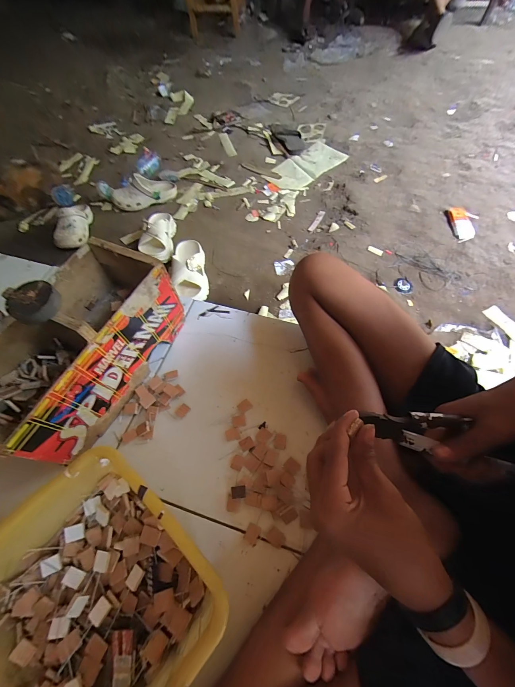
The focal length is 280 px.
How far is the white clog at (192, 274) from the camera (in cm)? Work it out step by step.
Opposite edges: (186, 240), (194, 300)
Real size ≈ 17.7 cm
Apparent size = √((194 − 186)² + (300 − 240)²) = 61 px
Distance from the camera = focal length × real size ÷ apparent size = 280 × 17.7 ÷ 61 = 81.2 cm
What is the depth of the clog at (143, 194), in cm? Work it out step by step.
Opposite edges: (111, 202), (174, 183)
Real size ≈ 25.4 cm
Apparent size = √((174 − 111)² + (202 − 183)²) = 66 px
Distance from the camera = focal length × real size ÷ apparent size = 280 × 25.4 ÷ 66 = 107.8 cm
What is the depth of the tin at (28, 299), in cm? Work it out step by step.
Opposite edges: (4, 301), (60, 301)
Real size ≈ 7.6 cm
Apparent size = 60 − 4 = 56 px
Distance from the camera = focal length × real size ÷ apparent size = 280 × 7.6 ÷ 56 = 38.0 cm
